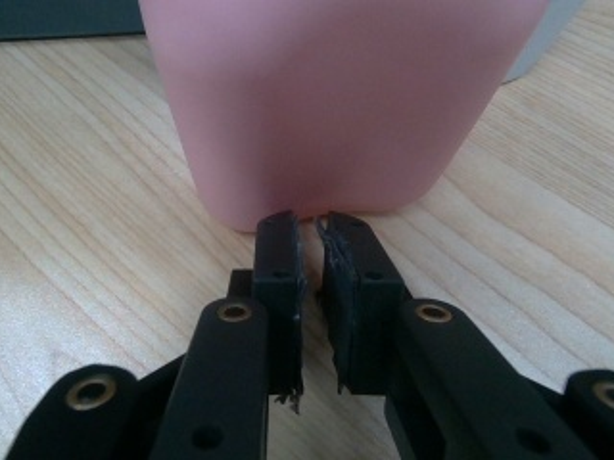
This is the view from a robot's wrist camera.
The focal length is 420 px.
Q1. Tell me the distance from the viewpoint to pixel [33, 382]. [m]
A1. 0.097 m

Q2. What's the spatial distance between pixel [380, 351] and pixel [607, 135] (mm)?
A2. 118 mm

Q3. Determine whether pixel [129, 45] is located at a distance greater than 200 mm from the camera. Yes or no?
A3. no

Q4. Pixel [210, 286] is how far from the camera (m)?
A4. 0.111 m

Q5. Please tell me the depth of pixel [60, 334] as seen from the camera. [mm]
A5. 103 mm

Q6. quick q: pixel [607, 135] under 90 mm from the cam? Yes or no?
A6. no

